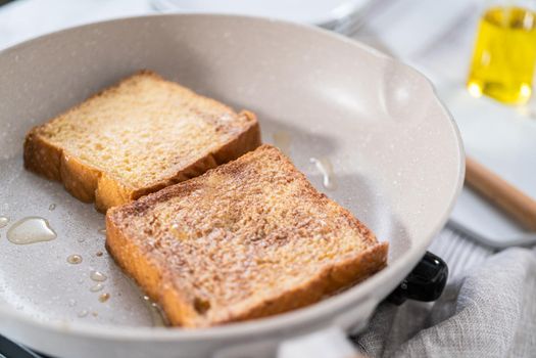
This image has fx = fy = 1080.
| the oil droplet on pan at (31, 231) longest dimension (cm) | 2.3 |
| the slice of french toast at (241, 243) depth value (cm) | 49.3 |
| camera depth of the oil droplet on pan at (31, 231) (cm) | 53.0 |
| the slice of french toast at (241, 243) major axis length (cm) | 12.8 |
